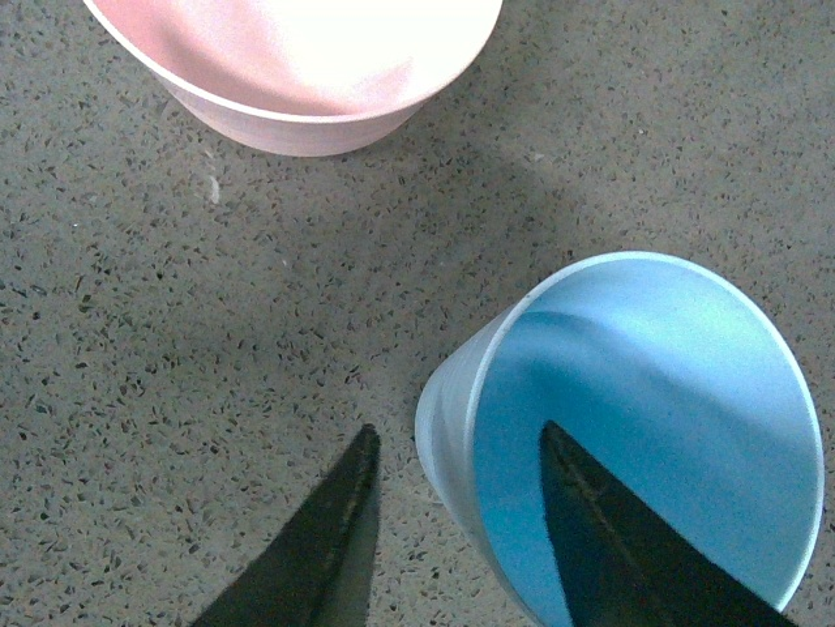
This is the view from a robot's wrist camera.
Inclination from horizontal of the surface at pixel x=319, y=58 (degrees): 2°
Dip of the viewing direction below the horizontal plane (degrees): 73°
